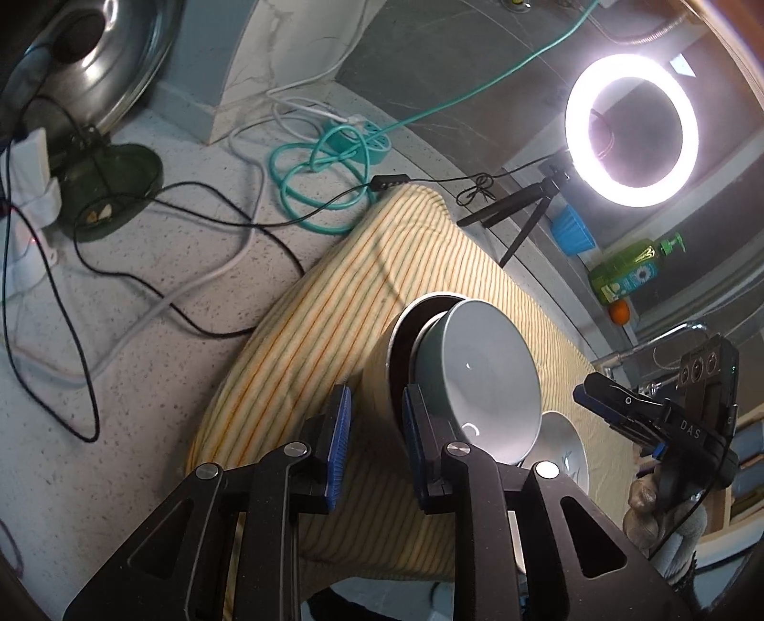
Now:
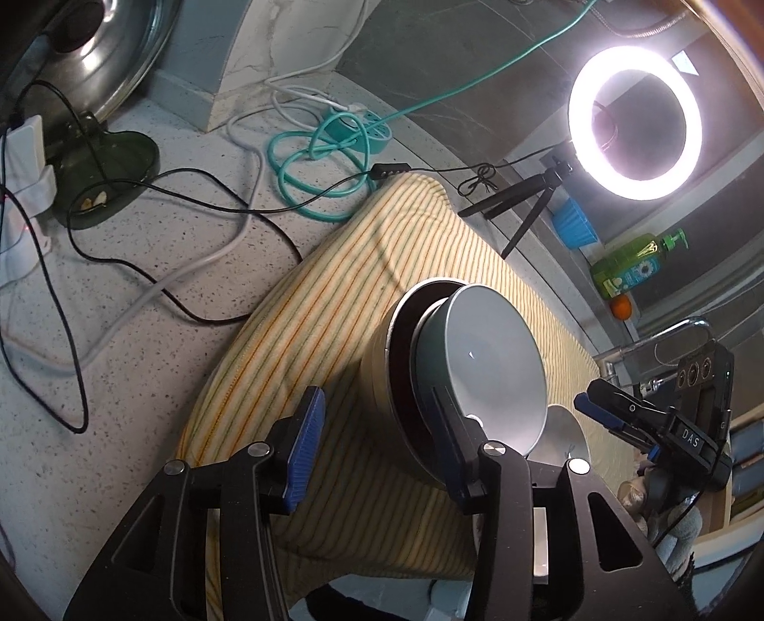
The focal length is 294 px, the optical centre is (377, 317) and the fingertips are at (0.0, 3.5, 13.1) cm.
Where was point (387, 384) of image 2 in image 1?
[387, 395]
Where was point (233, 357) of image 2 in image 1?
[241, 368]
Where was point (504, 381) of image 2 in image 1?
[499, 391]
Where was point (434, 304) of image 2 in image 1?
[433, 318]
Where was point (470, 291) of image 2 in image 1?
[467, 306]
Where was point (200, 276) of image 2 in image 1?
[206, 290]
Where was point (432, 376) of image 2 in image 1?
[430, 387]
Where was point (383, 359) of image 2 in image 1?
[384, 371]
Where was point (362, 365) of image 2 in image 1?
[364, 377]
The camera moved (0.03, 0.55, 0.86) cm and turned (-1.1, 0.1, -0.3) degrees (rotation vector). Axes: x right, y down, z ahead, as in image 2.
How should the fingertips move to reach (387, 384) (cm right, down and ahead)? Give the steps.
Same point in image 1: (387, 395)
Lens distortion: small
With the camera's turn undone = (387, 395) rotated by (1.1, -0.1, 0.3) degrees = (386, 389)
Shift in y = 389 - 384 = 5 px, too small to triangulate
Depth by eye ~ 14.2 cm
Right of the camera = (x - centre x) * depth / focal length = (387 - 377) * 14.2 / 294 = 0.5 cm
Down from the camera = (y - centre y) * depth / focal length = (384 - 317) * 14.2 / 294 = 3.2 cm
From the fingertips = (right, down, depth) - fingertips = (0.5, 3.2, 14.2) - (0.0, 3.5, 13.1) = (0.5, -0.3, 1.1) cm
Is that point where the fingertips would close? maybe
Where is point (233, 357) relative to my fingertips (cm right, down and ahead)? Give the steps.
Same point in image 1: (241, 368)
Lens distortion: small
With the camera's turn undone = (241, 368) rotated by (1.1, -0.1, 0.3) degrees = (241, 362)
Shift in x = 241 - 233 = 8 px, too small to triangulate
Depth by eye ~ 17.0 cm
Right of the camera ~ -9.2 cm
Down from the camera ~ 2.5 cm
From the fingertips = (right, down, depth) - fingertips = (-9.2, 2.5, 17.0) - (0.0, 3.5, 13.1) = (-9.2, -1.0, 3.9) cm
Is that point where the fingertips would close? no
